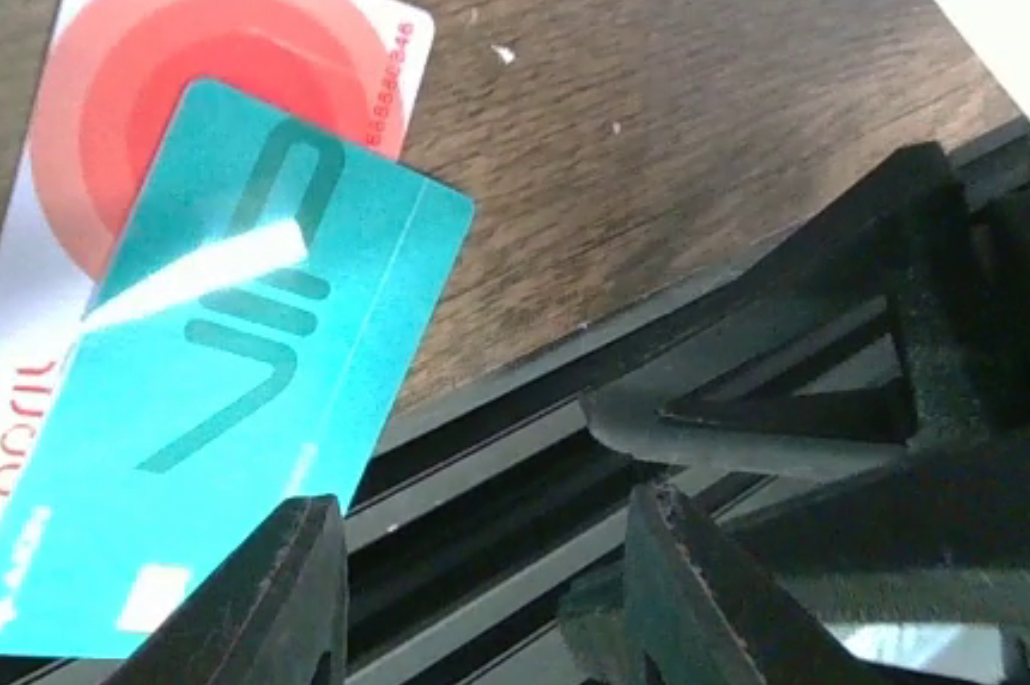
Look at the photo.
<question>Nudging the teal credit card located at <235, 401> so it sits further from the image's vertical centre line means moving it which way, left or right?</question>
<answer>left</answer>
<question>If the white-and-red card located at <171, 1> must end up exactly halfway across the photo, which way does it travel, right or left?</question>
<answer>right</answer>
